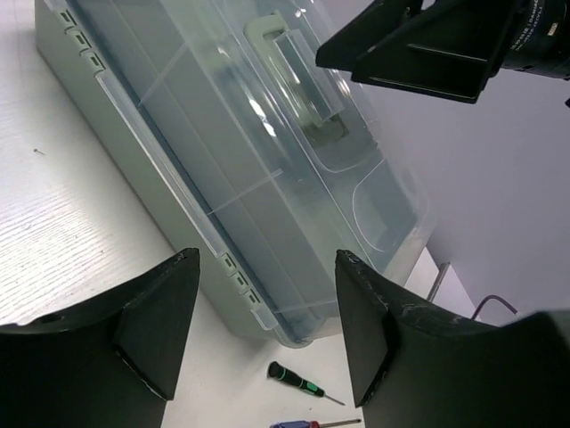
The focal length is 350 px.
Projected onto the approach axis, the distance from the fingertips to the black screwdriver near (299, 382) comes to 1.5 inches.
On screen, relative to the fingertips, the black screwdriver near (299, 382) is lower.
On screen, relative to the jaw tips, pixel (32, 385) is lower.
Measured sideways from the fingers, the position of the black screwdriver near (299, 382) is 1.3 inches to the right.
